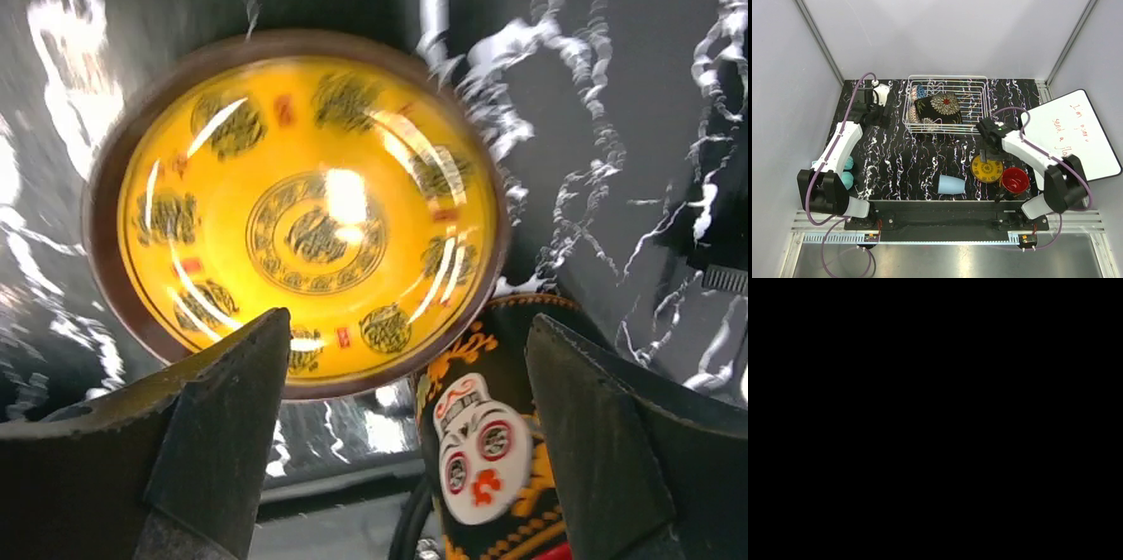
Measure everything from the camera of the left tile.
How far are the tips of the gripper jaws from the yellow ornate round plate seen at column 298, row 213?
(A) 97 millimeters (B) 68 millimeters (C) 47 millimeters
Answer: B
